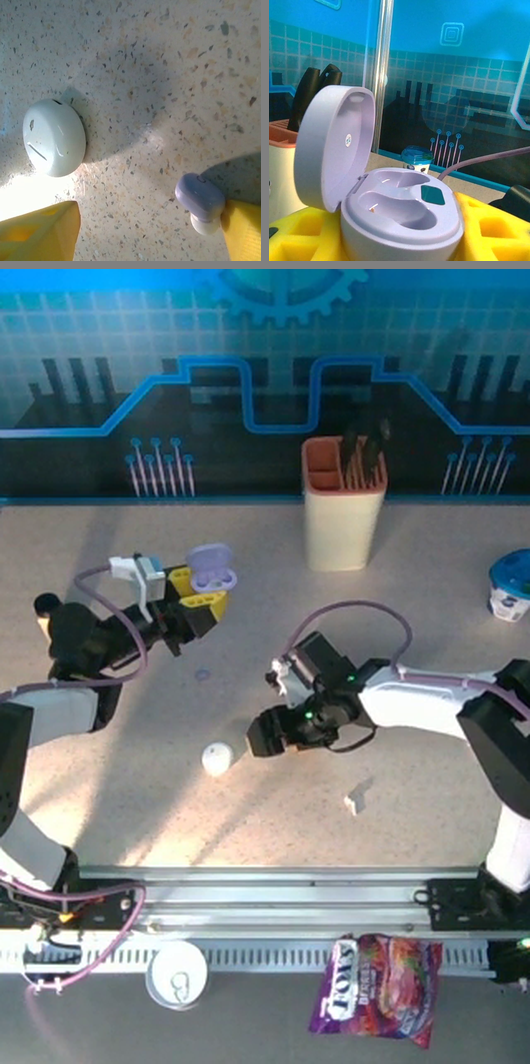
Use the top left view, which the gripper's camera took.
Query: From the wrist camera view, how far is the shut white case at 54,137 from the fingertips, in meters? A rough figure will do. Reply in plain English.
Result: Straight-line range from the fingertips to the shut white case at 54,137: 0.07 m.
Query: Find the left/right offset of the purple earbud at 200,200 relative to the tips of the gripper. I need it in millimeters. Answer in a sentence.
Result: To be in line with the purple earbud at 200,200, the fingertips should slide 20 mm right.
